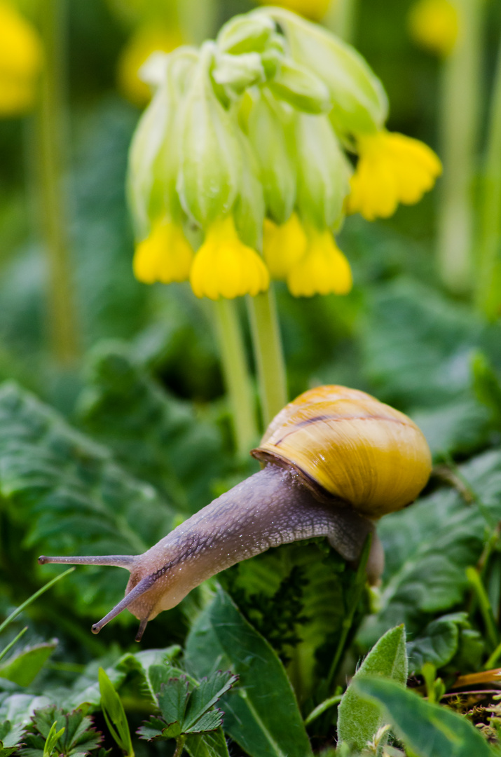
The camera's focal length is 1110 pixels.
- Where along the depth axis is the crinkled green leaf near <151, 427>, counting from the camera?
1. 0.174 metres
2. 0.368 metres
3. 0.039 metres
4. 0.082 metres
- 1
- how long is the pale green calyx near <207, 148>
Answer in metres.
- 0.021 metres
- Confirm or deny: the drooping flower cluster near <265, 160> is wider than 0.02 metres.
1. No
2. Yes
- 2
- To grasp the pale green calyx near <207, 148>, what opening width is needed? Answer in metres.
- 0.007 metres
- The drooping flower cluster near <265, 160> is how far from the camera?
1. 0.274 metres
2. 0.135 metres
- 2
